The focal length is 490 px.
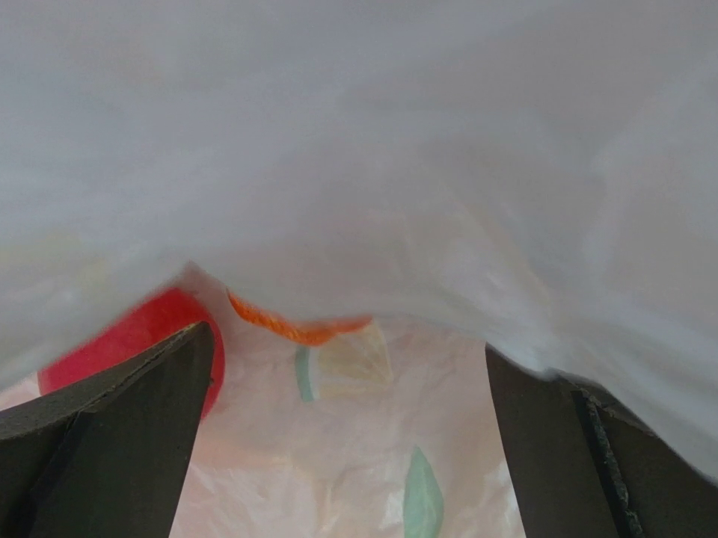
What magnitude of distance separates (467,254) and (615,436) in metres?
0.147

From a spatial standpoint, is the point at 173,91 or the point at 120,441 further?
the point at 173,91

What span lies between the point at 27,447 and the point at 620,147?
219 millimetres

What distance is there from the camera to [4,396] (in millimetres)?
250

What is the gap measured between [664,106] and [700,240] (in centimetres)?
5.7

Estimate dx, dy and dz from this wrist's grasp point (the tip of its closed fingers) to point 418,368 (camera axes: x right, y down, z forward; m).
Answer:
(0.031, 0.026, 0.080)

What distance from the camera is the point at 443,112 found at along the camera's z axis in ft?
0.706

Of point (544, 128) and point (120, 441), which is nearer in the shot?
point (120, 441)

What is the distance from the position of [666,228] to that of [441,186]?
0.095m

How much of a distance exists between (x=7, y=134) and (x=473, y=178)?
245 mm

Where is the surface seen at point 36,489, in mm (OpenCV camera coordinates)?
(-44, 30, 65)

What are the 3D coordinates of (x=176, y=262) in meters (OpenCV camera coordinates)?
(-0.094, -0.003, 0.248)

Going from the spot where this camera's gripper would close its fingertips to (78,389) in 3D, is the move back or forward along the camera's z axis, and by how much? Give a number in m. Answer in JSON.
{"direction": "back", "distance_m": 0.058}

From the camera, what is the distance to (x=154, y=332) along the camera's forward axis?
0.194 metres

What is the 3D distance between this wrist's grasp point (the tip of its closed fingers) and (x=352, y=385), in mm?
88

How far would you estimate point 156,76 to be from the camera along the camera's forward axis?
235 millimetres

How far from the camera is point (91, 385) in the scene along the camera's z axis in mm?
93

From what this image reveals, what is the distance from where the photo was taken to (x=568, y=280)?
0.697 ft

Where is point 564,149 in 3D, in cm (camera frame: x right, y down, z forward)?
(8.7, -5.1, 20.7)

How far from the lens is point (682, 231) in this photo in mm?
201

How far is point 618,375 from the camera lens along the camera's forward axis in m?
0.203

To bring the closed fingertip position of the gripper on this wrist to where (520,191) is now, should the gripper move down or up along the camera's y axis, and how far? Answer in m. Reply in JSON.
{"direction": "up", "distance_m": 0.054}

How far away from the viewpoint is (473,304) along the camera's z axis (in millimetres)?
224

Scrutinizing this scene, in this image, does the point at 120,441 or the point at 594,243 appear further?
the point at 594,243

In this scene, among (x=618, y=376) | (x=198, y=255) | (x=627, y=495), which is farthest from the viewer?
(x=198, y=255)

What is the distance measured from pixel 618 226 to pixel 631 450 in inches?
6.15

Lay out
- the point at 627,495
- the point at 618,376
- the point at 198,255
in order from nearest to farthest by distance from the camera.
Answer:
1. the point at 627,495
2. the point at 618,376
3. the point at 198,255
